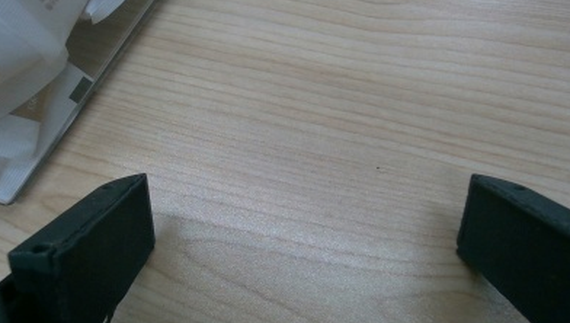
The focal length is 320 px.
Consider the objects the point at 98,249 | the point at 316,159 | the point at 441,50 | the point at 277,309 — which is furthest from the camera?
the point at 441,50

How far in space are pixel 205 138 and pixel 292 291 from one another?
0.192 ft

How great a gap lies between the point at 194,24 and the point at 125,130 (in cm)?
5.7

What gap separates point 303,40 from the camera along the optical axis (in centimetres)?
13.3

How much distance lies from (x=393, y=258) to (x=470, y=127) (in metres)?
0.057

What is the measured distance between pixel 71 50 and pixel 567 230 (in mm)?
159

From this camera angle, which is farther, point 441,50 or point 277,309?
point 441,50

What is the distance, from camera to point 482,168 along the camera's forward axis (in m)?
0.106

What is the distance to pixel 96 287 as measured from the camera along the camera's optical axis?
59mm

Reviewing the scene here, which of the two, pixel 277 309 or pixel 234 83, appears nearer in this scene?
pixel 277 309

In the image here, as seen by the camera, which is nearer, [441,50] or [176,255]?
[176,255]

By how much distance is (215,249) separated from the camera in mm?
95

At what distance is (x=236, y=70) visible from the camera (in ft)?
0.410

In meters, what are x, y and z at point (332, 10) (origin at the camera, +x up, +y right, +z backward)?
(0.067, 0.021, -0.141)

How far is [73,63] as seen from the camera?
0.119 metres

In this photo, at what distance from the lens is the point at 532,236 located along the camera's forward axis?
6.2cm

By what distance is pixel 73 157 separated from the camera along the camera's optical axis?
108mm

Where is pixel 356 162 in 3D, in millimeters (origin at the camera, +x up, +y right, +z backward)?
(0, 24, -107)

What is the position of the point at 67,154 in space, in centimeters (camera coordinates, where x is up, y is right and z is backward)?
(0.2, -7.6, -10.9)

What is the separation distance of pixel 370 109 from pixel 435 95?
2.6 cm

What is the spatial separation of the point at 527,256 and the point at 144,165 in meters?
0.107

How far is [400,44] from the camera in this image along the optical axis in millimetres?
132

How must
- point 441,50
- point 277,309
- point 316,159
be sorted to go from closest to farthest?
point 277,309 < point 316,159 < point 441,50
